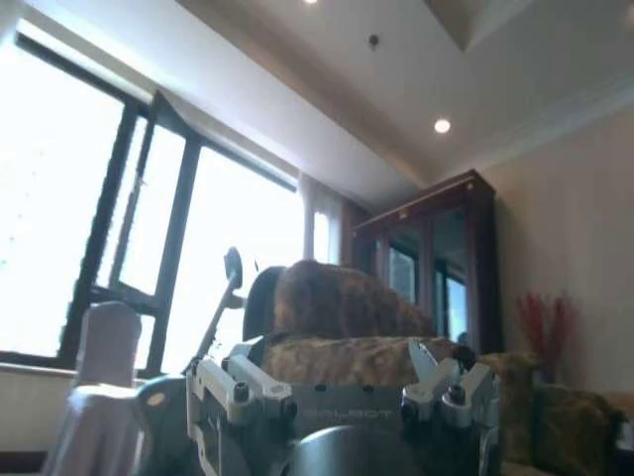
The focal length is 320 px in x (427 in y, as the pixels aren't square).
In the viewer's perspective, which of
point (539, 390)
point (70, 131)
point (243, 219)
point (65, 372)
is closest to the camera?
point (539, 390)

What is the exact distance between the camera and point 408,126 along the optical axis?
3.012m

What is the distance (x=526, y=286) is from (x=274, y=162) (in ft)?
8.174

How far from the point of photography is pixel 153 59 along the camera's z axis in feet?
8.248

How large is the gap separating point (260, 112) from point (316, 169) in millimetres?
824

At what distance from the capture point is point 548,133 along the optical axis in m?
2.694

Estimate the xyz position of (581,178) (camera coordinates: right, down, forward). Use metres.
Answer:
(1.946, -0.348, 2.385)

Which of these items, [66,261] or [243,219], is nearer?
[66,261]

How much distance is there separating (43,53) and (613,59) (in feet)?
13.975

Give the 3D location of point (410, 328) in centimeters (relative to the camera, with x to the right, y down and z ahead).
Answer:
(40.1, 29.1, 143.1)

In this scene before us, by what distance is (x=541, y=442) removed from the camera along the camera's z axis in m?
1.091

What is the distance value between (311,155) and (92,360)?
86.89 inches

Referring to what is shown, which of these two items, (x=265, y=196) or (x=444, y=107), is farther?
(x=265, y=196)

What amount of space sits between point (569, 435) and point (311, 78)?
2.337 meters

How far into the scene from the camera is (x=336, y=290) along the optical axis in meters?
1.271

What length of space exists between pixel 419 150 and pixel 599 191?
146.0 cm

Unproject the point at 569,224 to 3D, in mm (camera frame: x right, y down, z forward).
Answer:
(1853, -93, 2380)

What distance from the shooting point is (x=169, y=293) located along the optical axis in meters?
2.843

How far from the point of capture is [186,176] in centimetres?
311.7

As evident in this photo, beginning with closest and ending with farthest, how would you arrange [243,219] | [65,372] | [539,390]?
[539,390], [65,372], [243,219]

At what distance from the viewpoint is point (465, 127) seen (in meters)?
2.944

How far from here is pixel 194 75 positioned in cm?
259.0
